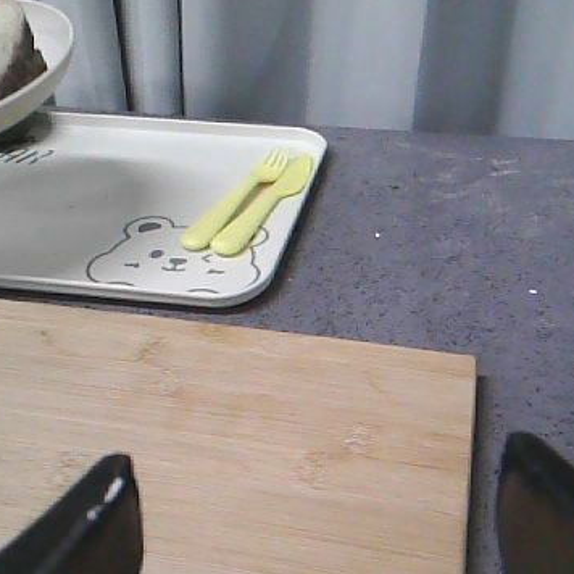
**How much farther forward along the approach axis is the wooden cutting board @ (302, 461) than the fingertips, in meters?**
That'd be 0.208 m.

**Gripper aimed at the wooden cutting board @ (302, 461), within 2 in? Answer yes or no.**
No.

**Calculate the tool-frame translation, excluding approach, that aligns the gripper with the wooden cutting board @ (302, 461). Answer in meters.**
You'd move 0.008 m left and 0.128 m down.

